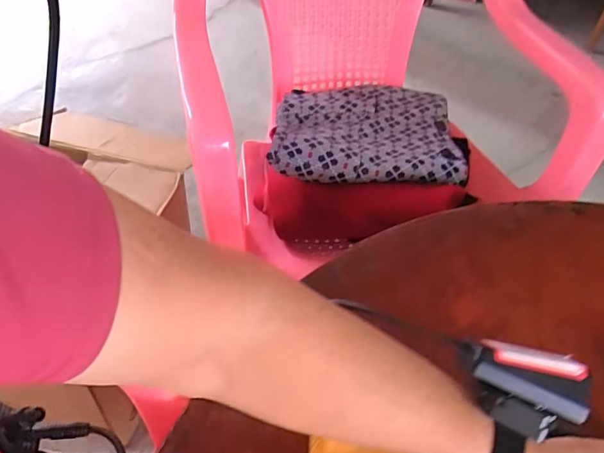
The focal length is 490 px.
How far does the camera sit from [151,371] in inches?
8.58

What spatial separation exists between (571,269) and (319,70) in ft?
1.655

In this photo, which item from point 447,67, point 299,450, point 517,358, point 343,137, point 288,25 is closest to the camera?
point 517,358

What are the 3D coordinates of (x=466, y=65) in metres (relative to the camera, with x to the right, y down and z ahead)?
(0.498, -0.488, 1.498)

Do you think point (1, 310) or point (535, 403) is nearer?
point (1, 310)

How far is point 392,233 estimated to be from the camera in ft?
1.512

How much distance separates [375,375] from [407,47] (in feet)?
2.236

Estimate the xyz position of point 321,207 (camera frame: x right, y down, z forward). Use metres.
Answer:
(0.024, -0.024, 0.617)

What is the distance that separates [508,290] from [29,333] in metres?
0.388

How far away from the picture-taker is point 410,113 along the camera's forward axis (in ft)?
2.253

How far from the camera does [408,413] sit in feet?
0.838

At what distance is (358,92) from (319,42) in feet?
0.419

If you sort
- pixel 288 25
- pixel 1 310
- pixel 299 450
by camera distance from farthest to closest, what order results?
pixel 288 25, pixel 299 450, pixel 1 310

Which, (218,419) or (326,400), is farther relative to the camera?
(218,419)

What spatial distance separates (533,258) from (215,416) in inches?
12.45

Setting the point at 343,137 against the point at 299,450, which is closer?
the point at 299,450

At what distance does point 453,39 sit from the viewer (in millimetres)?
1466

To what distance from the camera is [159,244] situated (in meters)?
0.198

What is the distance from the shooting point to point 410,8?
76.9 cm

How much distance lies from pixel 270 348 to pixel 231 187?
1.149 feet

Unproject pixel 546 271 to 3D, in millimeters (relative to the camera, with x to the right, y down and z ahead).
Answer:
(224, 41, 453)

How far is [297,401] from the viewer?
0.807ft

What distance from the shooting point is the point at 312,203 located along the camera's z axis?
0.616 meters
